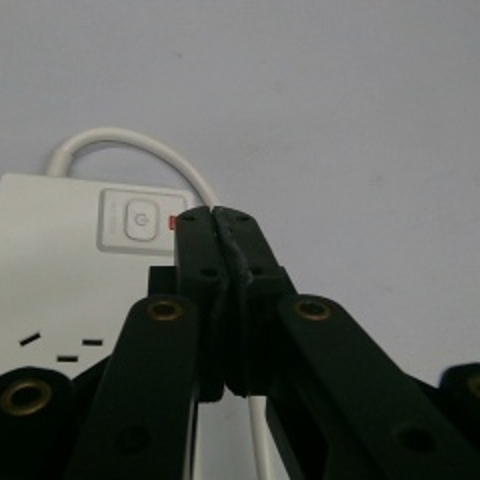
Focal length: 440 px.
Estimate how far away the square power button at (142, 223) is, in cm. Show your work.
True span ≈ 2.8 cm
Opposite edges: (140, 252), (145, 192)
Span in pixels = √((145 - 140)² + (252 - 192)²) = 60 px
Distance = focal length × true span / span in pixels = 440 × 2.8 / 60 = 20.5 cm
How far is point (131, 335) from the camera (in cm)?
6.8
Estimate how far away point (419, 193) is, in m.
0.267
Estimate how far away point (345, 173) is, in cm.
25.9
